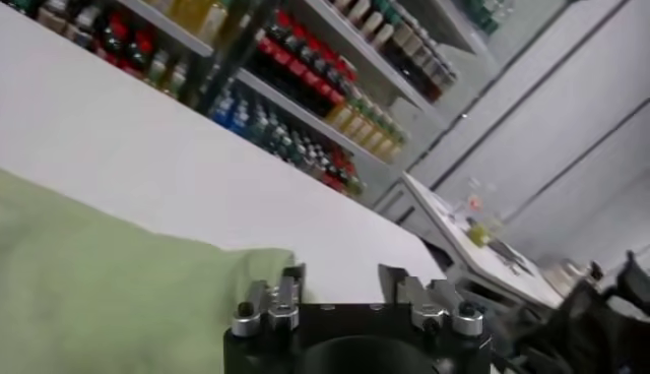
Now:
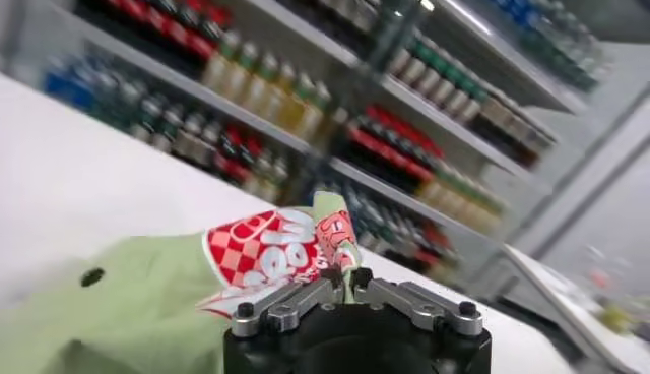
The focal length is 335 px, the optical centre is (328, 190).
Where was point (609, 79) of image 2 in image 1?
[507, 22]
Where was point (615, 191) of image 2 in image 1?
[499, 135]
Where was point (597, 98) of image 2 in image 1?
[495, 39]
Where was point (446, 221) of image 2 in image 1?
[353, 147]
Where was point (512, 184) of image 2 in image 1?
[416, 117]
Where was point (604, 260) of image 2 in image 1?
[479, 186]
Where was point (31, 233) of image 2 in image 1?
out of view
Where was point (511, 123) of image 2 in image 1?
[421, 55]
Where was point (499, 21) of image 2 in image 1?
out of view
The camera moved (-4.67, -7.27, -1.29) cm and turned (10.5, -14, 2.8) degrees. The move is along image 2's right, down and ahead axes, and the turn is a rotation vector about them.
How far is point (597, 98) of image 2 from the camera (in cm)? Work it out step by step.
Match in image 1: (495, 39)
Lens distortion: small
Corrected for the turn = (495, 39) rotated by (-10.5, 14, -2.8) degrees = (589, 80)
Parallax in y = 80 − 98 = -18 px
Pixels from centre = 80 − 190 = -110 px
Depth = (focal length × move down − pixels from centre × move ahead) / parallax = (335 × (-7.27) − (-110) × (-1.29)) / (-18) = (-2435.45 − 141.9) / (-18) = -2577.35 / (-18) = 143.2 cm
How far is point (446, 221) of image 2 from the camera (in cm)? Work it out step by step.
Match in image 1: (353, 147)
Lens distortion: small
Corrected for the turn = (353, 147) rotated by (-10.5, 14, -2.8) degrees = (438, 205)
Parallax in y = 205 − 221 = -16 px
Pixels from centre = 205 − 190 = 15 px
Depth = (focal length × move down − pixels from centre × move ahead) / parallax = (335 × (-7.27) − 15 × (-1.29)) / (-16) = (-2435.45 − (-19.35)) / (-16) = -2416.1 / (-16) = 151.0 cm
